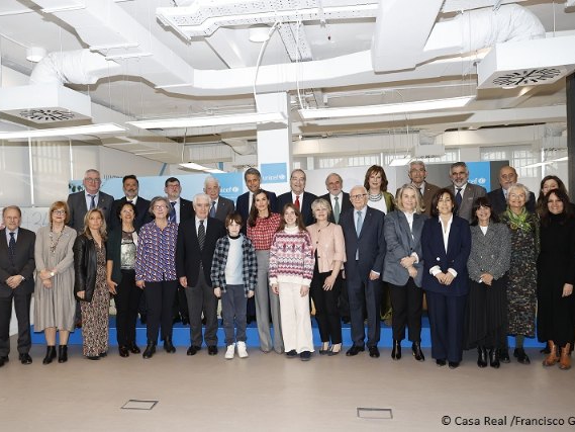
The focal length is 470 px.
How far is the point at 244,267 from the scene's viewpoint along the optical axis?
4.73m

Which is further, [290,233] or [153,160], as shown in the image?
[153,160]

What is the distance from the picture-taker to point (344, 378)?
415cm

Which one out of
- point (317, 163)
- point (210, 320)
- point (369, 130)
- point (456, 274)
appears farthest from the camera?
point (317, 163)

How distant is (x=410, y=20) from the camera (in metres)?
4.01

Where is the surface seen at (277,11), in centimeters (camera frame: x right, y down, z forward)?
(-8, -164, 382)

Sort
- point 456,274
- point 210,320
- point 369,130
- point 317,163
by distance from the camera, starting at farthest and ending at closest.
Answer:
point 317,163 → point 369,130 → point 210,320 → point 456,274

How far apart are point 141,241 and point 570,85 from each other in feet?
18.1

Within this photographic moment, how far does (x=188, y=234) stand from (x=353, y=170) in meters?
3.23

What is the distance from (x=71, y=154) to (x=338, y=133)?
675 centimetres

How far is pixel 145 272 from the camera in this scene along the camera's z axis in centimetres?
486

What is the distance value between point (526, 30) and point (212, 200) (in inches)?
143

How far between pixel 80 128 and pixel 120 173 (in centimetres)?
701

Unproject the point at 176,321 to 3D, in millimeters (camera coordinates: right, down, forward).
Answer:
(-1349, 1275, 5749)

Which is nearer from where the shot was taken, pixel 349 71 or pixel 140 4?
pixel 140 4

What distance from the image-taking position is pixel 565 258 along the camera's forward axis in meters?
4.25

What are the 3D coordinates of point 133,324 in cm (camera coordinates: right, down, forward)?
(-166, 117, 511)

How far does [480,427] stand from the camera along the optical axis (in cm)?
320

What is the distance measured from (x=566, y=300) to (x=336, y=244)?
211 centimetres

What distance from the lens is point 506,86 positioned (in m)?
4.50

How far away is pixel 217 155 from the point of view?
13.8 metres

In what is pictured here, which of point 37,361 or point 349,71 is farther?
point 349,71

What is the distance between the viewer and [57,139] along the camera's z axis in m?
8.41
